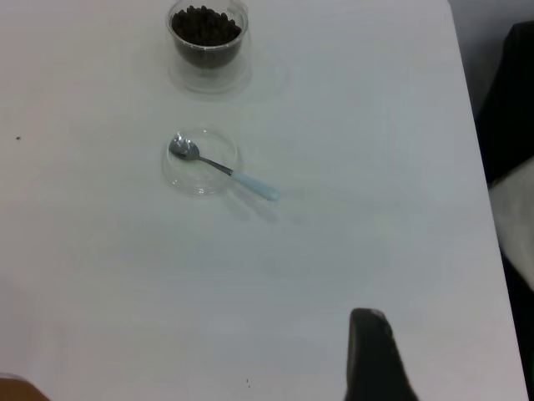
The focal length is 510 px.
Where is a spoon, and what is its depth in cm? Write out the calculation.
Location: (182, 148)
Edge pixels: (171, 142), (277, 199)
Apparent size = √((277 - 171)² + (199 - 142)²) = 120 px
Actual size ≈ 13.0 cm
Distance from the camera = focal length · actual size / apparent size = 510 · 13.0 / 120 = 55.2 cm
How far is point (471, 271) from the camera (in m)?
0.51
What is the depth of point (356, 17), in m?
0.68
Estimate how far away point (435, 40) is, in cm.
67.1
